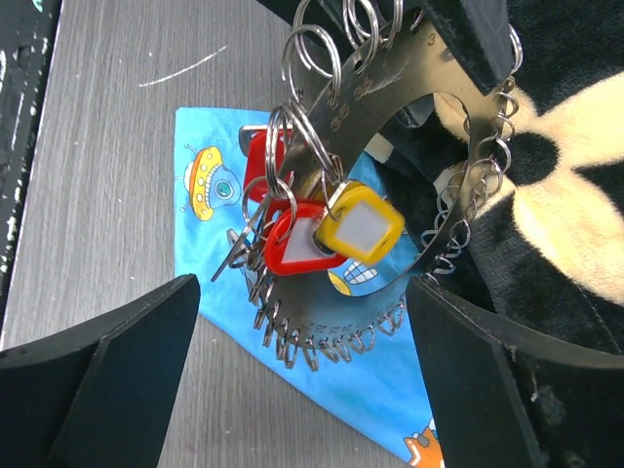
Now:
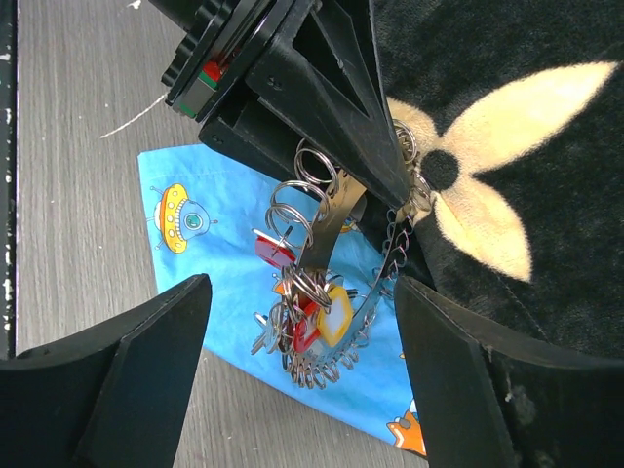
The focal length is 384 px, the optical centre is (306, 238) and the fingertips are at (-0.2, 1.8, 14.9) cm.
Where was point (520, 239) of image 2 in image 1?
[622, 253]
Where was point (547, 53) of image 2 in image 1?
out of view
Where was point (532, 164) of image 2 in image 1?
out of view
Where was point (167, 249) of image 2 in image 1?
[192, 213]
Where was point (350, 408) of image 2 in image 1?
[366, 414]
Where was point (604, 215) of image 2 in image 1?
out of view
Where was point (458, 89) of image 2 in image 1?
[576, 63]
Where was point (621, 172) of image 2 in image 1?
out of view
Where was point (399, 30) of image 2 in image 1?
out of view
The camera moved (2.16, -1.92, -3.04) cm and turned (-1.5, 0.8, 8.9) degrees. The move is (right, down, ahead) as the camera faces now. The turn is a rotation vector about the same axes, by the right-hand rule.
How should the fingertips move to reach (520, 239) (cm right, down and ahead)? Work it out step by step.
In image 1: (622, 253)
Lens distortion: small
With the camera's turn undone = (622, 253) rotated by (1.5, -0.8, -8.9) degrees = (611, 195)
Shift in x = 611 − 520 = 91 px
Pixels from centre = 611 − 306 = 305 px
Depth = (focal length × move right − pixels from centre × move ahead) ÷ shift = (384 × 2.16 − 305 × (-3.04)) ÷ 91 = (829.44 − (-927.2)) ÷ 91 = 1756.64 ÷ 91 = 19.3 cm
Right of the camera = (x − centre x) × depth ÷ focal length = (520 − 306) × 19.3 ÷ 384 = 10.8 cm
Down from the camera = (y − centre y) × depth ÷ focal length = (239 − 238) × 19.3 ÷ 384 = 0.1 cm
Offset = (right, down, depth) − fingertips = (10.8, 0.1, 19.3) − (-0.2, 1.8, 14.9) = (11.0, -1.7, 4.4) cm
If I closed now, would that point be between the fingertips? no
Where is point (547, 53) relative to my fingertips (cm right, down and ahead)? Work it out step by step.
In image 1: out of view, so can't triangulate
Depth ≈ 16.9 cm
Right of the camera ≈ 10.7 cm
Down from the camera ≈ -8.3 cm
Offset = (right, down, depth) − fingertips = (10.7, -8.3, 16.9) − (-0.2, 1.8, 14.9) = (10.9, -10.1, 2.0) cm
If I closed now, would that point be between the fingertips? no
